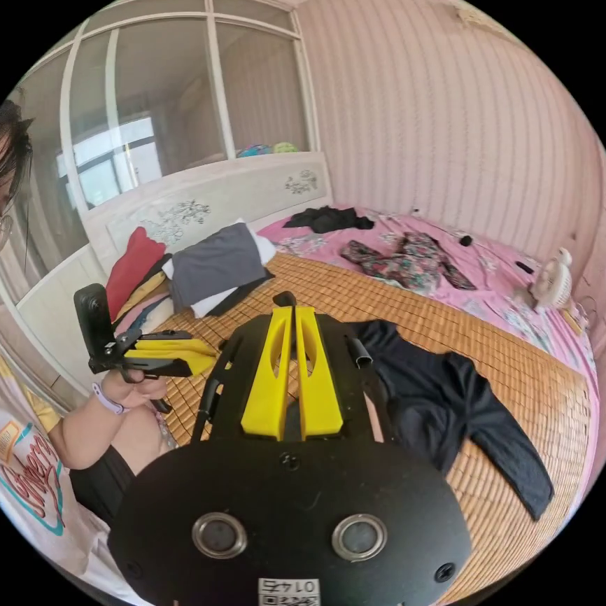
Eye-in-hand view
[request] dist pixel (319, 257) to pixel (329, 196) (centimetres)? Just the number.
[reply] 115.0
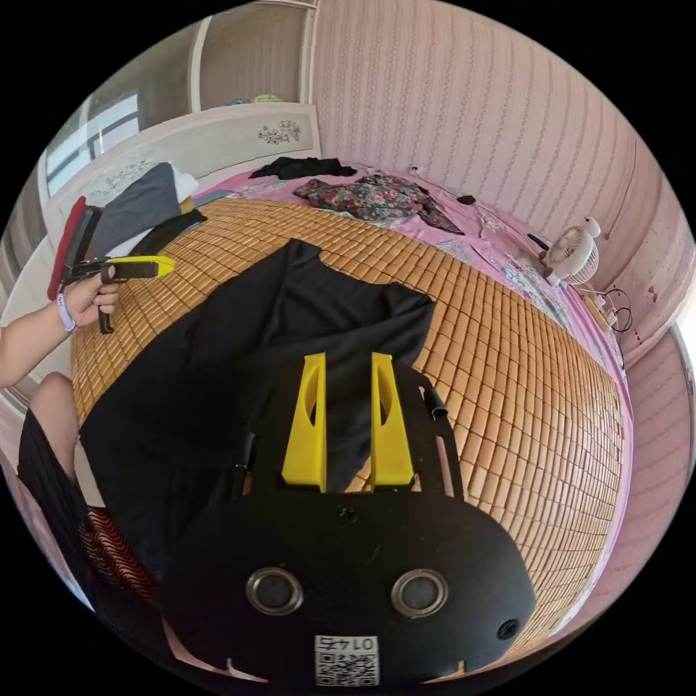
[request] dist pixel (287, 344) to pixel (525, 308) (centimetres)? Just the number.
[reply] 55.9
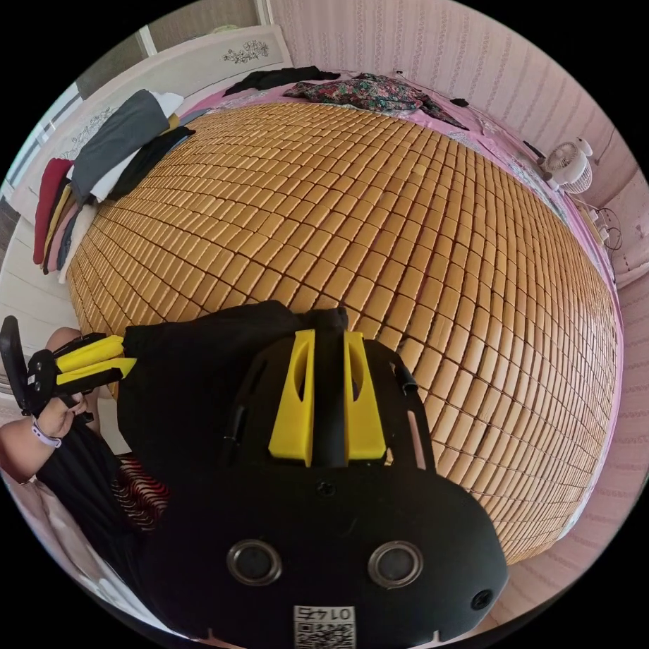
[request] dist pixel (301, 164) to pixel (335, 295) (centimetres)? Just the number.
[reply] 26.9
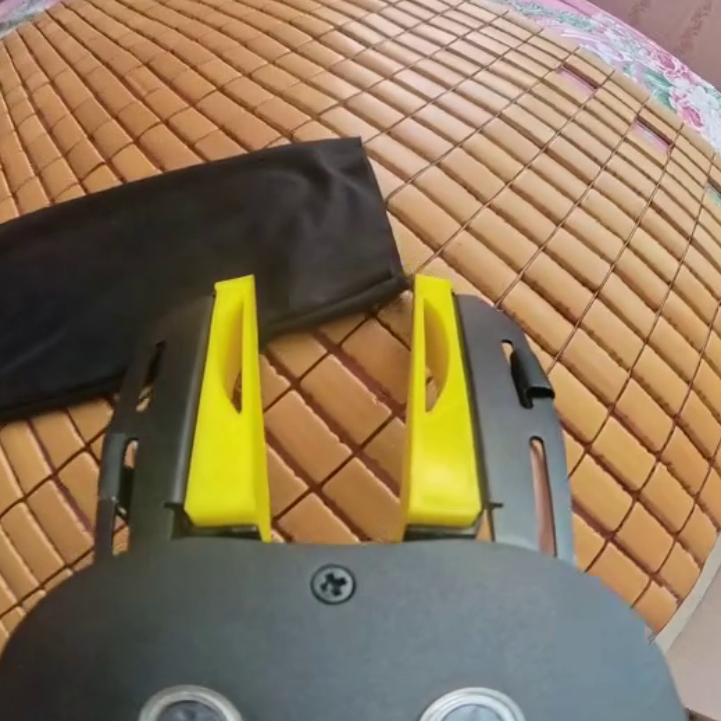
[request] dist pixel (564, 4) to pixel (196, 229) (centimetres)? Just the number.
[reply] 57.9
